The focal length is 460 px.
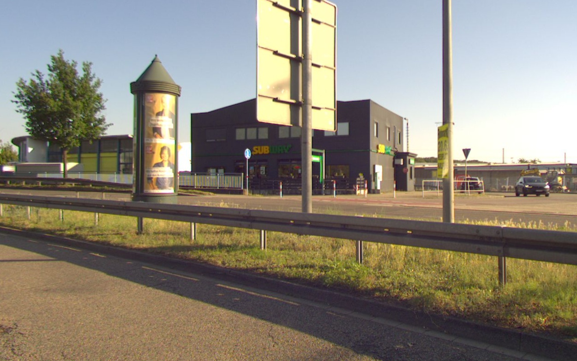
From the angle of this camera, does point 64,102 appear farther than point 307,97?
Yes

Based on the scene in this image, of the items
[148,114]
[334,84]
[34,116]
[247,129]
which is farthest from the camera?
[247,129]

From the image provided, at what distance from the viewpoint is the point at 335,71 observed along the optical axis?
1106cm

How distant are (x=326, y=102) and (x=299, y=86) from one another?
0.98m

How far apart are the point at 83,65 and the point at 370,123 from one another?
22.5 meters

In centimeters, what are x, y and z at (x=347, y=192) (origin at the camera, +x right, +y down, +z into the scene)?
(444, 83, 3389)

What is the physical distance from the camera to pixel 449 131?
751 cm

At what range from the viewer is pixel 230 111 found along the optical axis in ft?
140

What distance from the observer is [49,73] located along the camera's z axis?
36.3 m

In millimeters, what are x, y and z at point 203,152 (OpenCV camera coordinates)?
(-7787, -2535, 44018)

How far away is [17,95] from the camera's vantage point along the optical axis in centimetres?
3614

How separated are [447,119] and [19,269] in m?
7.35

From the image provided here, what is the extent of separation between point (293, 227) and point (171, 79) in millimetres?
11992

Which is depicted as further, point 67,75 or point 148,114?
point 67,75

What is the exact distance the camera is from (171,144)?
16.9 metres

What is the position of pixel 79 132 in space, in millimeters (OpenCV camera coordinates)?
(-15735, -3597, 36969)

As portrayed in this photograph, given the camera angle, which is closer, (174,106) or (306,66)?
(306,66)

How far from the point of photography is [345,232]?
5.96 meters

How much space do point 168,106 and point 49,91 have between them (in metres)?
24.2

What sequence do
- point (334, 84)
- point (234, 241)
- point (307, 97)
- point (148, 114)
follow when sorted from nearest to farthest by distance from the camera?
point (234, 241) < point (307, 97) < point (334, 84) < point (148, 114)

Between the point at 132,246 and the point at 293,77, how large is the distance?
4621 mm

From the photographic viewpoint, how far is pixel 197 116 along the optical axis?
44.3 m

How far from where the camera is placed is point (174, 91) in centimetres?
1690
